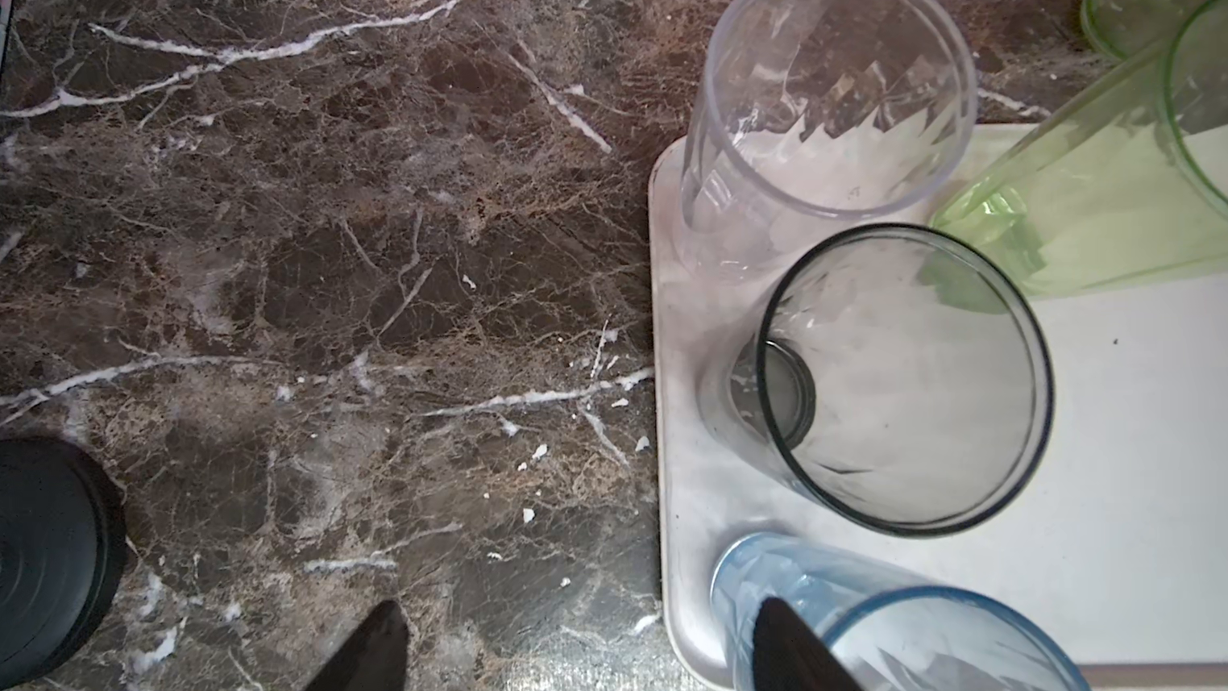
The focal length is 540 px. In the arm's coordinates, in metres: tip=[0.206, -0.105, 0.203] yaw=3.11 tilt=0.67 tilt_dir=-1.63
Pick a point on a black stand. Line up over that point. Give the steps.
Black stand: at (6, 562)
Spot straight below the gripper: (568, 503)
Error right in the image: about -0.272 m
Error up in the image: about -0.024 m
Image right, in the arm's axes = (cos(yaw), sin(yaw)) = (cos(3.11), sin(3.11)) = (-1.000, 0.032)
Image up, in the arm's axes = (-sin(yaw), cos(yaw)) = (-0.032, -1.000)
Move = error right * image right + error up * image up = -0.272 * (-1.000, 0.032) + (-0.024) * (-0.032, -1.000) = (0.273, 0.015) m
New position = tip + move = (0.206, -0.105) + (0.273, 0.015) = (0.479, -0.090) m
Length of the move = sqrt(0.273^2 + 0.015^2) = 0.273 m
Already lined up (within 0.02 m)? 0.273 >= 0.02, so no
